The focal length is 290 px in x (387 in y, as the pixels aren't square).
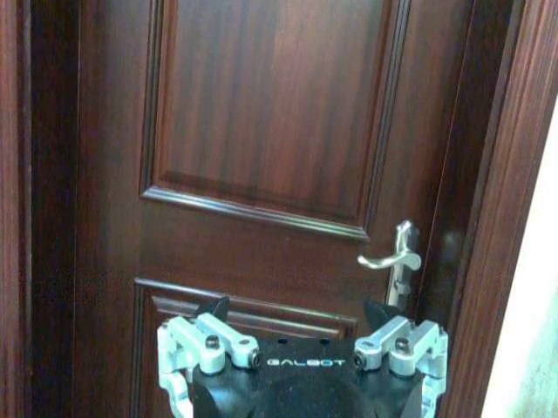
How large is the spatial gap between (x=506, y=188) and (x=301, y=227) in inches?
13.20

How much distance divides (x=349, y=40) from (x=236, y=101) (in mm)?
223

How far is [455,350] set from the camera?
47.1cm

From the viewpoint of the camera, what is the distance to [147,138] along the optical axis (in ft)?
1.75

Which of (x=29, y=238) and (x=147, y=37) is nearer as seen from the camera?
(x=29, y=238)

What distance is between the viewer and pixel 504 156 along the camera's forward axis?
17.15 inches

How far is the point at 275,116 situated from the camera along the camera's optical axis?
538mm

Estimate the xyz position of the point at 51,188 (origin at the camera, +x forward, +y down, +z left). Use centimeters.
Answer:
(47.8, -2.6, 39.0)

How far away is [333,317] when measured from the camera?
0.58m

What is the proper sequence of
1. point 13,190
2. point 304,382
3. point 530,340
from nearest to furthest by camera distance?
point 304,382 → point 13,190 → point 530,340

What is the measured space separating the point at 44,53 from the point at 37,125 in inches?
3.30

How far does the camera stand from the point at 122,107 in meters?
0.52

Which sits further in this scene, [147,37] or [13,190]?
[147,37]

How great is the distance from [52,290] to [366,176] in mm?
594

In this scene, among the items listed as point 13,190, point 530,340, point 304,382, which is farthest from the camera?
point 530,340

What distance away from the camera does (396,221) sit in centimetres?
56.0

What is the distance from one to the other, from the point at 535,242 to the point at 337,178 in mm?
334

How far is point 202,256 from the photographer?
0.56m

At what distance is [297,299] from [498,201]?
36.4 centimetres

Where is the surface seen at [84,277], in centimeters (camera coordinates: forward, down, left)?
(55.8, 10.0, 39.3)

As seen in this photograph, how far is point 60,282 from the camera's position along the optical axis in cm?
51.8

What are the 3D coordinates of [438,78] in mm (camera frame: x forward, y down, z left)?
(526, -182, -287)
